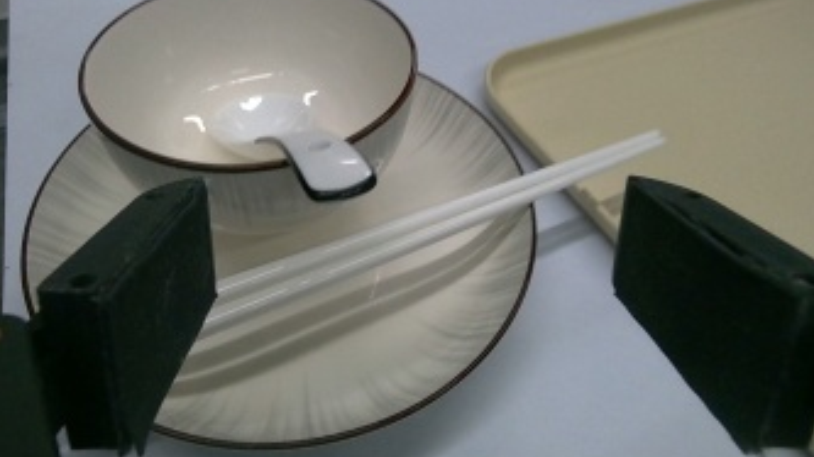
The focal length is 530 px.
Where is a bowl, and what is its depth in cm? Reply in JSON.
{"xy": [238, 40], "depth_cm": 22.3}
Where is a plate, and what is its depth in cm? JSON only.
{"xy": [338, 362], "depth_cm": 17.8}
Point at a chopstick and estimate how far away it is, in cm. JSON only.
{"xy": [326, 265], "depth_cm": 19.1}
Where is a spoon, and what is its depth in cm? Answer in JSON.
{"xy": [267, 120], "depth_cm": 22.6}
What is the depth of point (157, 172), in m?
0.151
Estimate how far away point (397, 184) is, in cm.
23.2
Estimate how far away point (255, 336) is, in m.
0.184
